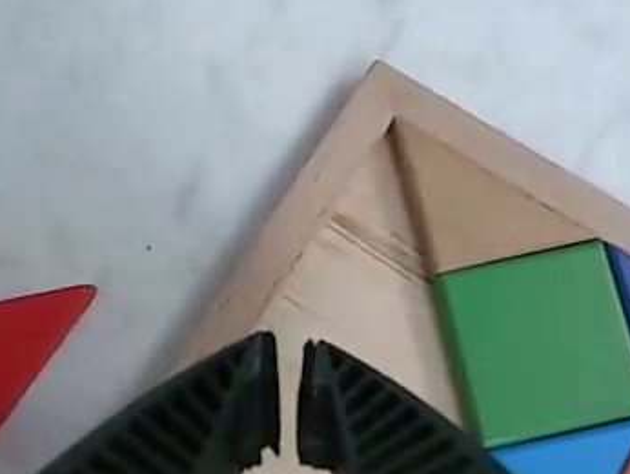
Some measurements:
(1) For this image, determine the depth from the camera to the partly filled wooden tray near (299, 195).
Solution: 16.6 centimeters
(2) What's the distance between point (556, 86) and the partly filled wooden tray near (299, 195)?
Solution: 6.2 centimeters
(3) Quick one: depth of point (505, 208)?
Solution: 16.5 centimeters
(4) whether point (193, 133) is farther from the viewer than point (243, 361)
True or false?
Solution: True
